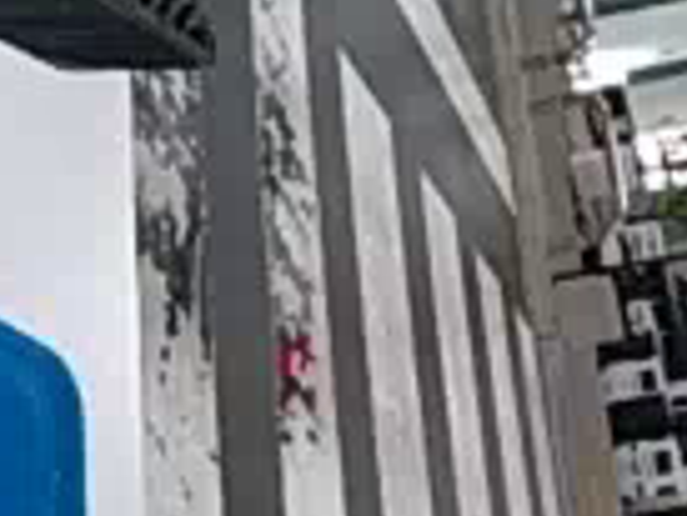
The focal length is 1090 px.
Prompt: From the camera's viewpoint, is the spot at pixel (x=213, y=398) closer in than the spot at pixel (x=57, y=157)? (Y/N)
Response: N.

Prompt: the depth at the spot at pixel (x=368, y=468)? Tell me briefly.
Response: Depth: 330 cm.

Prompt: How far back from the lens is the spot at pixel (x=378, y=418)? Tell me briefly.
Response: Maybe 351 cm.

Prompt: Could you estimate how far the spot at pixel (x=107, y=503) is from the camera? Tell me briefly.
Response: About 61 cm.

Prompt: i need the depth for the spot at pixel (x=248, y=172)
Tell me briefly.
Response: Somewhere near 298 cm.

Prompt: How far off is the spot at pixel (x=178, y=508) from whoever took this picture? Tell me briefly.
Response: About 223 cm.

